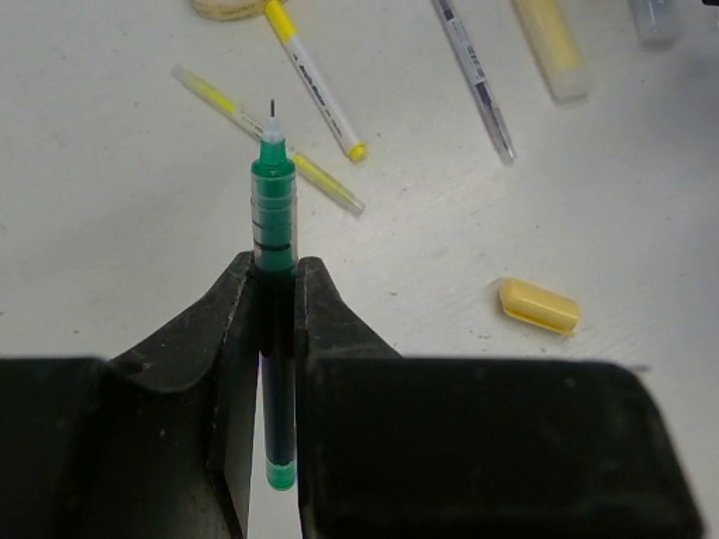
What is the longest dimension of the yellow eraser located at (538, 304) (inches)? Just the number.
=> 1.8
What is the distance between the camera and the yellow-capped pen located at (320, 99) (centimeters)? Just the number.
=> 34.9
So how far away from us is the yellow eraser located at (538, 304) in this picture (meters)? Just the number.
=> 0.301
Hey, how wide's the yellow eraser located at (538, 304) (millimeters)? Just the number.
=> 20
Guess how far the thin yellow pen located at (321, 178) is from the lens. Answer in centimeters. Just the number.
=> 33.6
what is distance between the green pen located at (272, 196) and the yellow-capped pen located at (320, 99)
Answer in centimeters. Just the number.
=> 24.1
